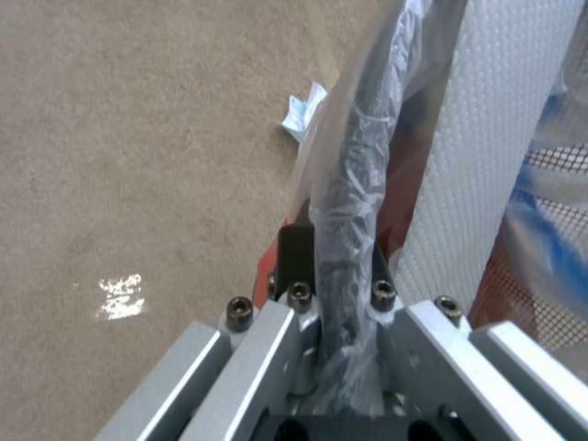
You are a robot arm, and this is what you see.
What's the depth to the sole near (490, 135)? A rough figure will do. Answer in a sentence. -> Looking through the camera, the sole near (490, 135) is about 0.12 m away.
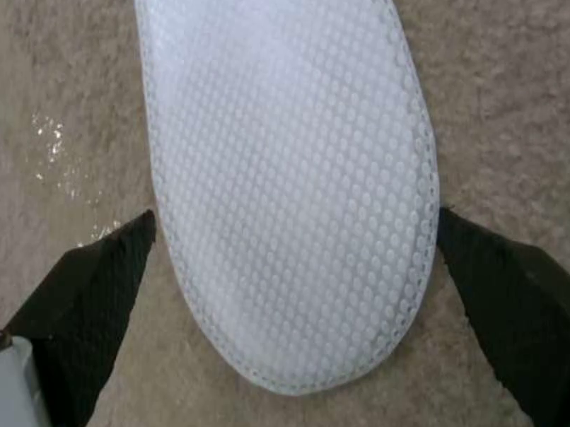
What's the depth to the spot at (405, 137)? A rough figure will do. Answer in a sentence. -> Looking through the camera, the spot at (405, 137) is about 0.12 m away.
